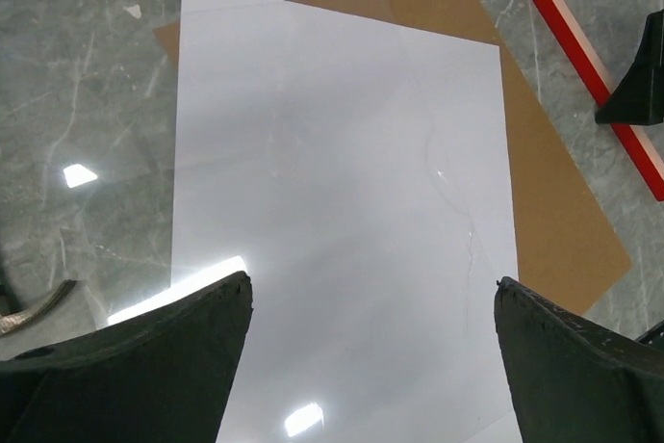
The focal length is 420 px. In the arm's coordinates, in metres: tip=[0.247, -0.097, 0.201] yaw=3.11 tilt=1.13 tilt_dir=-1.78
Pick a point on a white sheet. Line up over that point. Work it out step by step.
White sheet: pixel (344, 168)
Spot straight below the gripper: (295, 303)
Offset right in the image ≈ 0.033 m
Offset up in the image ≈ 0.114 m
Image right, in the arm's axes = (cos(yaw), sin(yaw)) = (cos(3.11), sin(3.11)) = (-1.000, 0.032)
Image up, in the arm's axes = (-sin(yaw), cos(yaw)) = (-0.032, -1.000)
Move = offset right * image right + offset up * image up = 0.033 * (-1.000, 0.032) + 0.114 * (-0.032, -1.000) = (-0.037, -0.113) m
New position = tip + move = (0.247, -0.097) + (-0.037, -0.113) = (0.210, -0.210) m
Distance to move = sqrt((-0.037)^2 + (-0.113)^2) = 0.119 m
Lined up before moving (within 0.02 m)? 0.119 >= 0.02, so no
